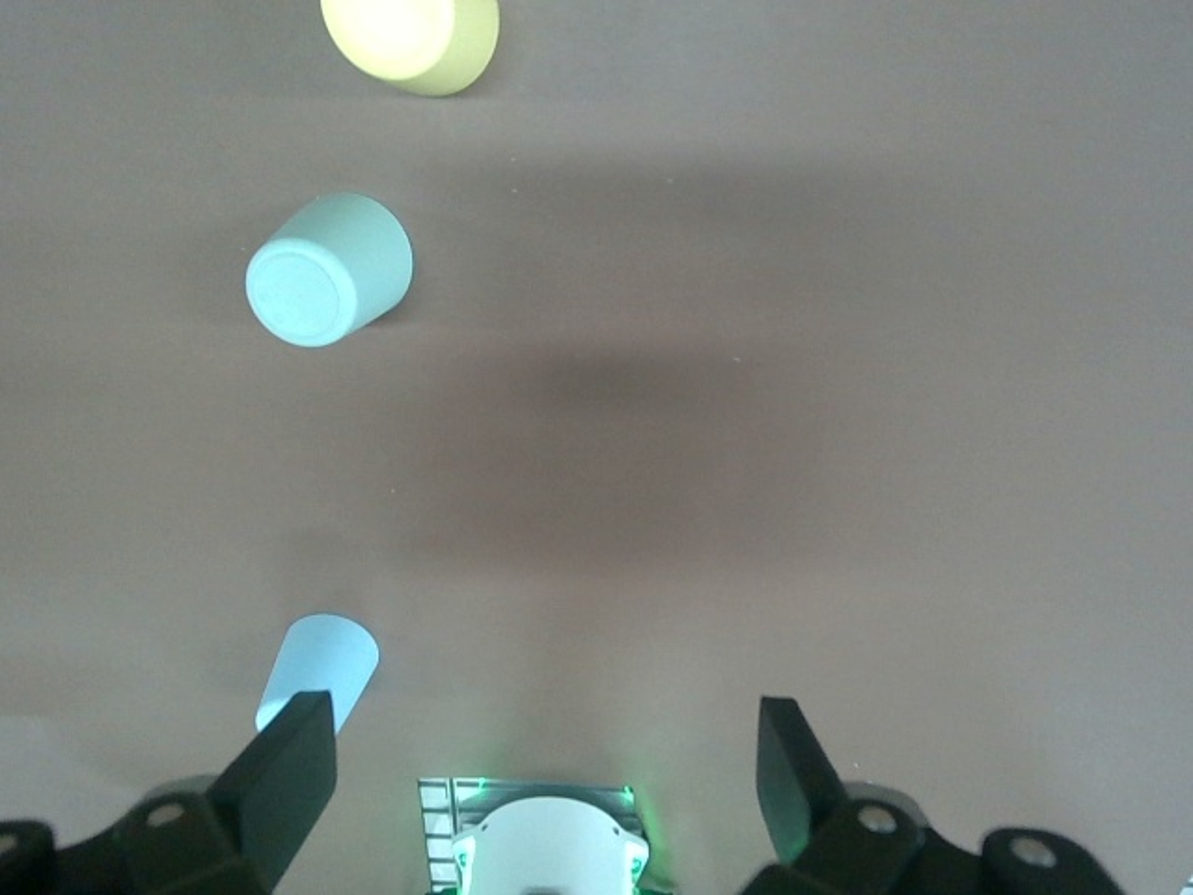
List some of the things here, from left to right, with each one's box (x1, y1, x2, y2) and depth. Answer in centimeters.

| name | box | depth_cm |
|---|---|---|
| light blue cup | [246, 194, 414, 347] | 36.7 |
| light blue cup | [255, 613, 380, 733] | 54.0 |
| yellow cup | [321, 0, 500, 97] | 31.4 |

